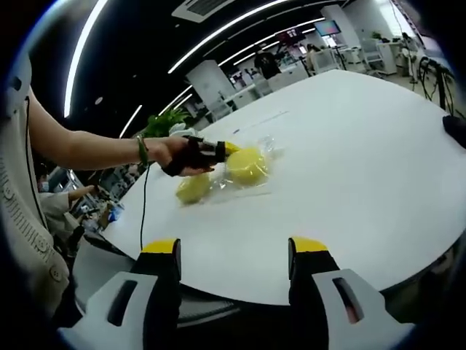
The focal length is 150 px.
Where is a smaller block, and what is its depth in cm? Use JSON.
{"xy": [192, 189], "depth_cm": 37.4}
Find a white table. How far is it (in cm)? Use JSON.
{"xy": [364, 168], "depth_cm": 16.8}
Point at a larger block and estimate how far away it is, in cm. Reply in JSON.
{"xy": [247, 165], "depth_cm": 30.3}
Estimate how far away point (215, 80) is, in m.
4.725
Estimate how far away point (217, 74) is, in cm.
465.6
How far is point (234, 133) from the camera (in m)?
0.670
